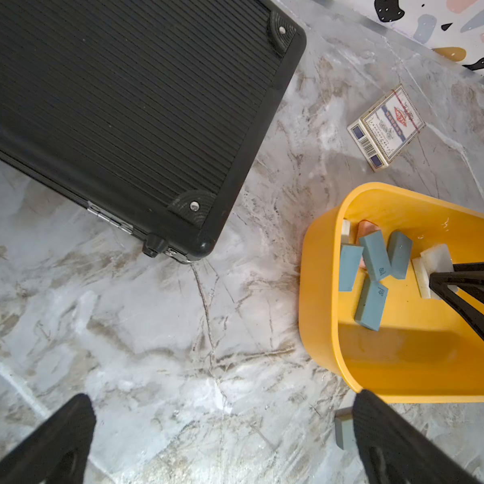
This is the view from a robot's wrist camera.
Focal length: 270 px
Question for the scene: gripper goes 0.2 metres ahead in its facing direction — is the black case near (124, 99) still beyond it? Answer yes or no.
no
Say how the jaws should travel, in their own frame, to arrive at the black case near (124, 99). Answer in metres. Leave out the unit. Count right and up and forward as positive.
[-0.063, 0.090, 0.134]
